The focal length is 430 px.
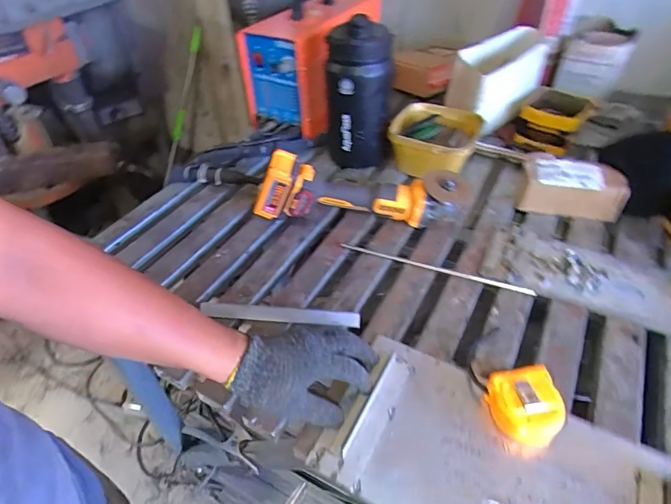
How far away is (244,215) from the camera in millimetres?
819

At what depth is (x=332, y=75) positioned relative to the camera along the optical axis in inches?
31.18

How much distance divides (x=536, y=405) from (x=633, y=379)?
0.526ft

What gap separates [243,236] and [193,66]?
1381 millimetres

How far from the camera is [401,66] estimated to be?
3.468 ft

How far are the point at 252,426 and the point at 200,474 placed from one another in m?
0.92

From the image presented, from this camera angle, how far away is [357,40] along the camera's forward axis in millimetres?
731

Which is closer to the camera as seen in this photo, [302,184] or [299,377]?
[299,377]

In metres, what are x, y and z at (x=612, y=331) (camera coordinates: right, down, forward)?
(0.382, 0.109, 0.593)

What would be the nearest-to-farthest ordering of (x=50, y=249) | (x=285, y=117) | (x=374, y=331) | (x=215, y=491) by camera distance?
(x=50, y=249)
(x=374, y=331)
(x=285, y=117)
(x=215, y=491)

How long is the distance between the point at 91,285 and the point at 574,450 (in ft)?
1.79

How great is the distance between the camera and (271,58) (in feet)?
2.91

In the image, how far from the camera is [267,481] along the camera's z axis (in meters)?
1.12

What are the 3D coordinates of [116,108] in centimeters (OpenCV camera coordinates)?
(-102.8, -67.1, 201.6)

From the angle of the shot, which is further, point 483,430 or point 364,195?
point 364,195

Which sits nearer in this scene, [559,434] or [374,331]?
[559,434]

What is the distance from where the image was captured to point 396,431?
510mm

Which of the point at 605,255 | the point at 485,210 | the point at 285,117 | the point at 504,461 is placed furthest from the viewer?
the point at 285,117

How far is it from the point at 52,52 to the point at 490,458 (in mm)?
1546

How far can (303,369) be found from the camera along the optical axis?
19.30 inches

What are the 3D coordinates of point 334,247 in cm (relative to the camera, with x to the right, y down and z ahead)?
(-0.2, -0.8, 74.6)

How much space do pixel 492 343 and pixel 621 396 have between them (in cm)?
15.7

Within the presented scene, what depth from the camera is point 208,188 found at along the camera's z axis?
34.75 inches
